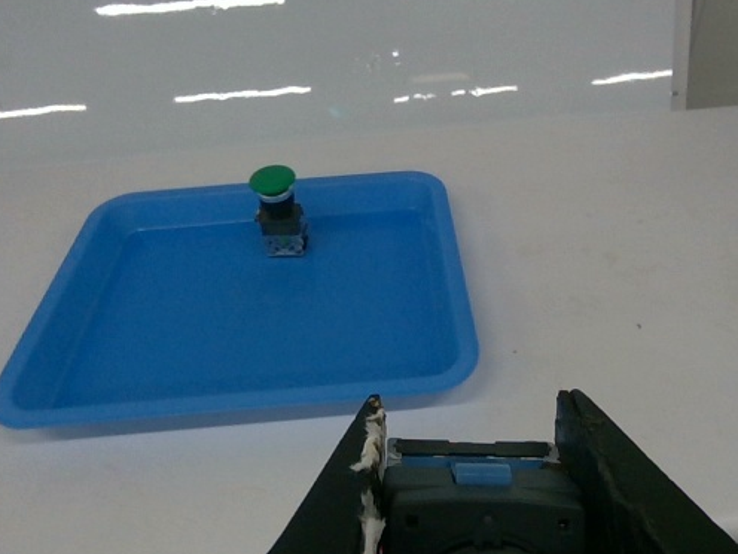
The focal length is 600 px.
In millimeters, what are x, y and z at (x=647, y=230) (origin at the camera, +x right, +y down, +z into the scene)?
(260, -44, 540)

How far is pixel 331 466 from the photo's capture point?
7.7cm

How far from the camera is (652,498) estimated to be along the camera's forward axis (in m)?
0.069

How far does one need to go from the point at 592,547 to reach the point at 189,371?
41.6 centimetres

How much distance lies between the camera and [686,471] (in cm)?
36.1

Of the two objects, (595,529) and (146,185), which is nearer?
(595,529)

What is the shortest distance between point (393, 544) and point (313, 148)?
65.3 centimetres

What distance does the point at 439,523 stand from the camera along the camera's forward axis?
0.080m

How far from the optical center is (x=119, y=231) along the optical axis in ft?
1.929

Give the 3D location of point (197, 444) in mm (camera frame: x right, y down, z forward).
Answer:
(-115, 114, 416)

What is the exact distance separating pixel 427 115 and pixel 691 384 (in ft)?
1.463

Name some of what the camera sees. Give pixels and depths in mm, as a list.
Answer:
- red button (485, 514): 80 mm
- blue box (235, 379): 451 mm
- green button (276, 201): 505 mm

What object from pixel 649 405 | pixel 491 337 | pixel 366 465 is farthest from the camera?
pixel 491 337

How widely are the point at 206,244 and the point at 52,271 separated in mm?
139

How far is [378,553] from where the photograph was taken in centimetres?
8.0

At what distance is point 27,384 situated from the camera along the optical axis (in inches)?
17.42

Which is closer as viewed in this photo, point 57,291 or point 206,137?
point 57,291

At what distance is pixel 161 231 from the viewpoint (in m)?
0.597
